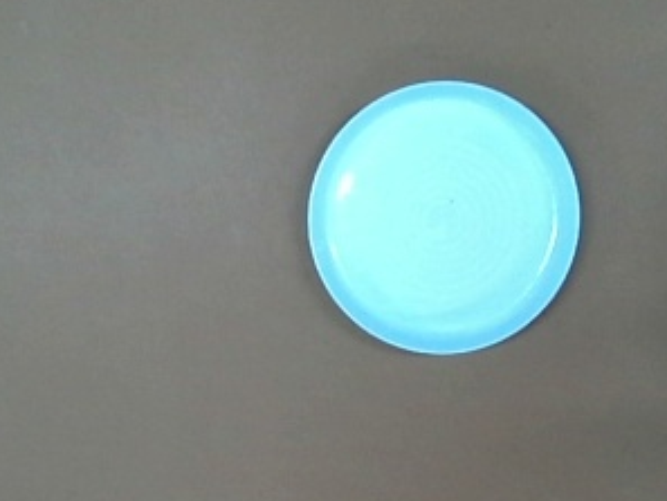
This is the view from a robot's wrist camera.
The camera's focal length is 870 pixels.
1. Grasp planning: width of the blue plate? In centimeters, please. Return JSON.
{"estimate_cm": 18.5}
